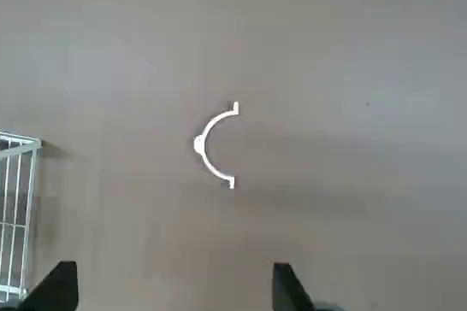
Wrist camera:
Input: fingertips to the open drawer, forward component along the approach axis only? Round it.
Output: Not in frame
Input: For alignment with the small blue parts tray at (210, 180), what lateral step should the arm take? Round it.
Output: Not in this picture
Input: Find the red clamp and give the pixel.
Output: No red clamp in this image
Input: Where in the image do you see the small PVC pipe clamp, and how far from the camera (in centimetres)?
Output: (199, 144), 59 centimeters
